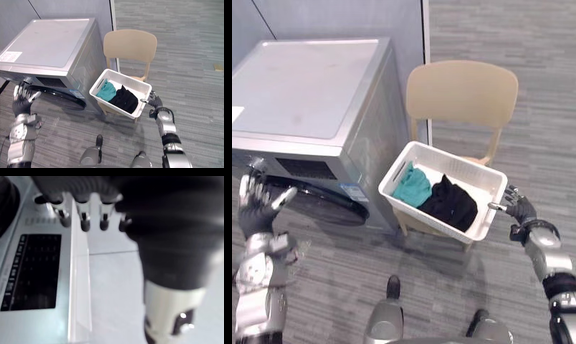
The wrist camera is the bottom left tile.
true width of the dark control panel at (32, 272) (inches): 3.5
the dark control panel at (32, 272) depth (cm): 23.2
